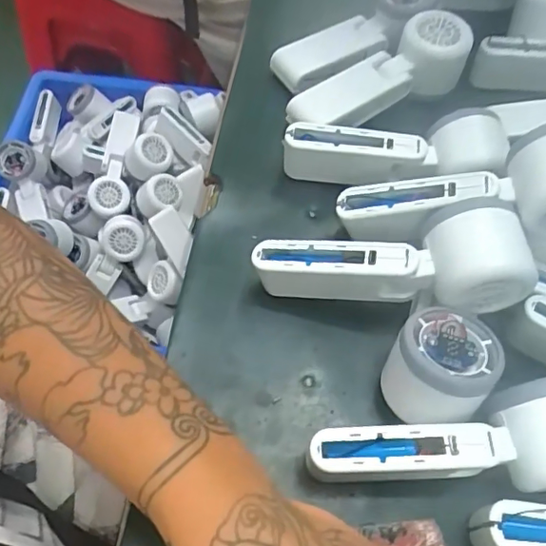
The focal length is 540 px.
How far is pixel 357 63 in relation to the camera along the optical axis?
0.44 metres

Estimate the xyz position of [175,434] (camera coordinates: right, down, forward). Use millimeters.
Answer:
(-43, 72, 241)

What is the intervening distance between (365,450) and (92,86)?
0.83 meters

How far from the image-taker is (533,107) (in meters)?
0.45

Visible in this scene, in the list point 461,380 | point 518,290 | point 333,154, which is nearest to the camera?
point 461,380

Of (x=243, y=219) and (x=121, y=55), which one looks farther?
(x=121, y=55)

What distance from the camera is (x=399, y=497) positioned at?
0.32m

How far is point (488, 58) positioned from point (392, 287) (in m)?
0.26

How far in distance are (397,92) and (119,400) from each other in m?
0.33

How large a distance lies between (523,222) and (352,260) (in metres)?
0.10

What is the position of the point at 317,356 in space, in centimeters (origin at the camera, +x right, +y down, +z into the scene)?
(2.9, 5.5, 35.5)

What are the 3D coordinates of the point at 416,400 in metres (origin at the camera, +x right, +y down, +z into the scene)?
(0.086, 0.077, 0.325)

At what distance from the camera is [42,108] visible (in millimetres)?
867

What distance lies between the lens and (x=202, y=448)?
0.787ft

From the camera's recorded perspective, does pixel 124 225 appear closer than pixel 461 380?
No

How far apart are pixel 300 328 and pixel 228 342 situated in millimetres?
49

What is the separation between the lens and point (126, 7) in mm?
971

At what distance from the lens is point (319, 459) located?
0.941 feet

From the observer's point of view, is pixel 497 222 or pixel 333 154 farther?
pixel 333 154

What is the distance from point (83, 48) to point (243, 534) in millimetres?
1087

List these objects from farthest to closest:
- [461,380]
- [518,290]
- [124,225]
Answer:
[124,225] > [518,290] > [461,380]

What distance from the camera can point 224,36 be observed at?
3.266 ft

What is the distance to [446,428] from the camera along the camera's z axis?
29.3 cm
